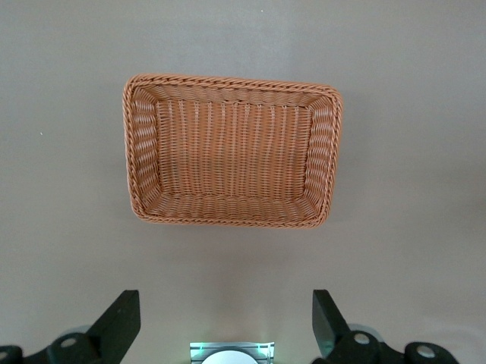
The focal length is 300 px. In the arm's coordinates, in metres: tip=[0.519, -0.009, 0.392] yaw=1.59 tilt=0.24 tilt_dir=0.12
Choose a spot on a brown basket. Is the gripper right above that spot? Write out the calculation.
Brown basket: pixel (225, 151)
Spot straight below the gripper: (233, 150)
Gap right in the image ≈ -0.016 m
Gap up in the image ≈ -0.001 m
Image right, in the arm's axes = (cos(yaw), sin(yaw)) = (cos(1.59), sin(1.59)) = (-0.019, 1.000)
Image up, in the arm's axes = (-sin(yaw), cos(yaw)) = (-1.000, -0.019)
Move = gap right × image right + gap up × image up = -0.016 × (-0.019, 1.000) + (-0.001) × (-1.000, -0.019) = (0.001, -0.016) m
Goal = tip + move = (0.519, -0.009) + (0.001, -0.016) = (0.520, -0.025) m
Distance to move = √(0.001² + (-0.016)²) = 0.016 m
Lined up (within 0.02 m)? 0.016 < 0.02, so yes
